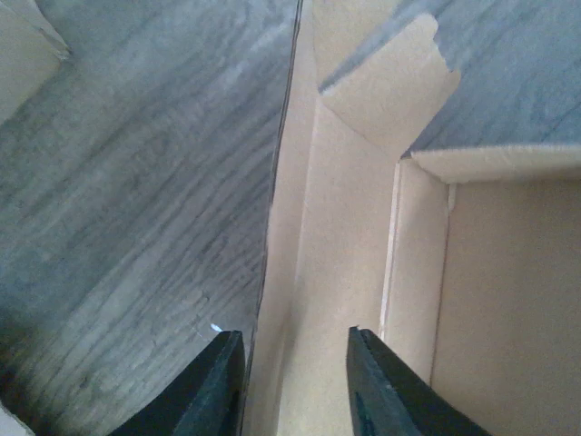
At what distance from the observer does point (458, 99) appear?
0.743ft

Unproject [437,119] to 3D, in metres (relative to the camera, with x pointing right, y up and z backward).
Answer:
(0.092, 0.065, -0.227)

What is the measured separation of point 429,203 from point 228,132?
133 millimetres

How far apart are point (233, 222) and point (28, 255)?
0.14m

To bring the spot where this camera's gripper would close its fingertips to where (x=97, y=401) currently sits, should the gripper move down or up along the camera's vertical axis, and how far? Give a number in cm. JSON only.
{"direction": "down", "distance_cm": 8.2}

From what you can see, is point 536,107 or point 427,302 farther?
point 536,107

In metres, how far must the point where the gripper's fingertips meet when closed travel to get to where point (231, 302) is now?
0.14

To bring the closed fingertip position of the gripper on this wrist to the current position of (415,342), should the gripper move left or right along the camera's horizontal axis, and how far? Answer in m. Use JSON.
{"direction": "right", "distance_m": 0.066}

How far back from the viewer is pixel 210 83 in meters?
0.23

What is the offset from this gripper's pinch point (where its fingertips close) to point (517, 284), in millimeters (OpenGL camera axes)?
(108, 4, -76)

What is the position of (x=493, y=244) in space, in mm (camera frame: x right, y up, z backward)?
(106, -13, -188)

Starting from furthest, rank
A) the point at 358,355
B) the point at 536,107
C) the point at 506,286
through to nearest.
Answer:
the point at 536,107 > the point at 506,286 > the point at 358,355

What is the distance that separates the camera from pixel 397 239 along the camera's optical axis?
19.1 centimetres

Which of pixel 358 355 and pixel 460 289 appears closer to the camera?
pixel 358 355

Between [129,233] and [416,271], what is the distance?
0.18m

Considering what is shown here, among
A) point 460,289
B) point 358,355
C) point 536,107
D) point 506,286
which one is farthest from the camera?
point 536,107

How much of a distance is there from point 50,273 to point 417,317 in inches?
9.20

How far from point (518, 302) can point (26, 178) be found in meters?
0.30

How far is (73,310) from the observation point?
231 mm

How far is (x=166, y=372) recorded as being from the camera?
0.23 meters

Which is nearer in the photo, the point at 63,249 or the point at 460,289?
the point at 460,289

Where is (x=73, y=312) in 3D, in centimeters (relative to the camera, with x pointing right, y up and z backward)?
(-14.5, -6.0, -23.1)

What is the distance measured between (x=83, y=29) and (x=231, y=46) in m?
0.10

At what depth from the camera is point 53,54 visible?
9.04 inches

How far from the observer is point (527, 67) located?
22.5 centimetres

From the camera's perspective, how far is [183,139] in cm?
23.4

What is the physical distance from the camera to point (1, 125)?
9.47 inches
